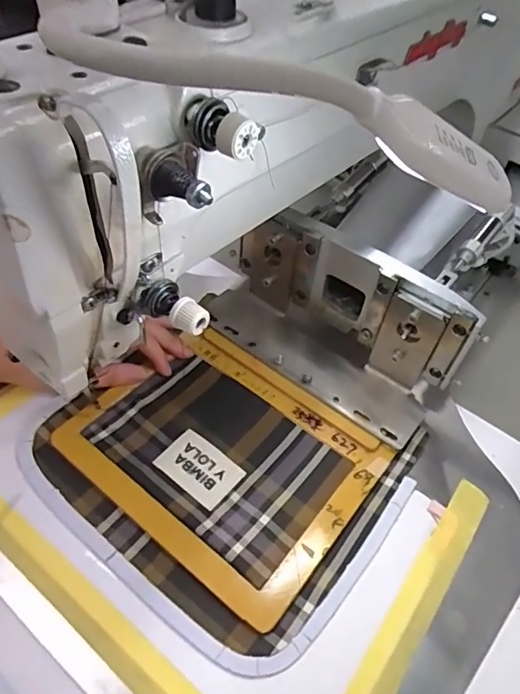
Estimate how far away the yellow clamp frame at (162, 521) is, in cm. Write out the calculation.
Opposite edges: (65, 422), (302, 589)
True span ≈ 22.4 cm
Span in the image = √((302 − 65)² + (589 − 422)²) = 290 px
Focal length ≈ 500 px
Distance from the camera = focal length × true span ÷ span in the image = 500 × 22.4 ÷ 290 = 38.6 cm
